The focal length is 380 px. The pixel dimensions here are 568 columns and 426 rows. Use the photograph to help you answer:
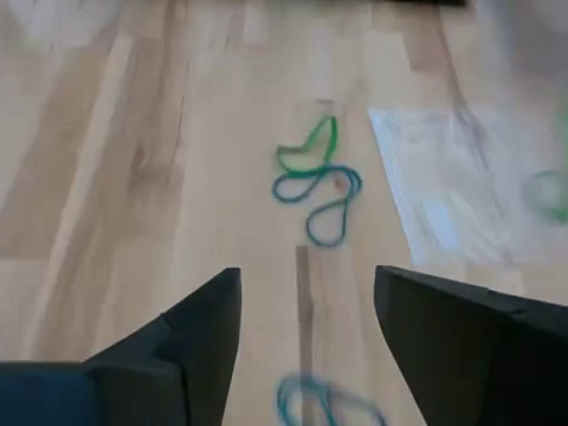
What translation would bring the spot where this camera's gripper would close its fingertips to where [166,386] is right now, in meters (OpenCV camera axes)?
(-0.024, 0.007, -0.054)

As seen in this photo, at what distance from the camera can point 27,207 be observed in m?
0.29

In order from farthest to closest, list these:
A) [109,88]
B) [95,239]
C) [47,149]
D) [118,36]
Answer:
1. [118,36]
2. [109,88]
3. [47,149]
4. [95,239]

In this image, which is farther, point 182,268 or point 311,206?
point 311,206

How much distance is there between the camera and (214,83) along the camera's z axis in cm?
37.2

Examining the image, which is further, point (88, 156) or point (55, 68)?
point (55, 68)

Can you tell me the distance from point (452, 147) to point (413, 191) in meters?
0.07

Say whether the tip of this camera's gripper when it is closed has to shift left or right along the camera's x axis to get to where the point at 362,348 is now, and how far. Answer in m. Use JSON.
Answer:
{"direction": "right", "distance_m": 0.047}

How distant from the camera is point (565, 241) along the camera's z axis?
0.32 m

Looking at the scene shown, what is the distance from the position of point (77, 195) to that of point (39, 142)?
6.8 centimetres

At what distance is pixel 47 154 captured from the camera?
12.26 inches

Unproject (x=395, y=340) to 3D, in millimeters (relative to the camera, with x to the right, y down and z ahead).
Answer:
(27, 30, 92)

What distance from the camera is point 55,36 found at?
1.252 feet

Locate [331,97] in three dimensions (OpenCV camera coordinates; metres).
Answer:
(0.047, -0.113, 0.378)

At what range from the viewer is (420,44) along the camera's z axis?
0.43 meters

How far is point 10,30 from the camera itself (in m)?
0.38

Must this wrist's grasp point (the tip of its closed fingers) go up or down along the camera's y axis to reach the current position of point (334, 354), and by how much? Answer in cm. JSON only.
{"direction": "down", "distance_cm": 7.6}

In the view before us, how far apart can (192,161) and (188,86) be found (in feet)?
0.29

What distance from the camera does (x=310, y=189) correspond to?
1.056 ft

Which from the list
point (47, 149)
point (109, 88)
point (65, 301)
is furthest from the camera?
point (109, 88)

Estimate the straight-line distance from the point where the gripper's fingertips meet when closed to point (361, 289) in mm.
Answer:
185

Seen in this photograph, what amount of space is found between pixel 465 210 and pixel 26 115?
390 mm

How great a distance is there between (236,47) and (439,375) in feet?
1.30

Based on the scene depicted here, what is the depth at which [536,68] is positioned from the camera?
42.4 cm

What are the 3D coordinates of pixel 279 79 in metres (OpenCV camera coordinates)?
(-0.004, -0.133, 0.383)

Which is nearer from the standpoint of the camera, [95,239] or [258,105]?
[95,239]

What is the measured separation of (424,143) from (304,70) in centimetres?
14.0
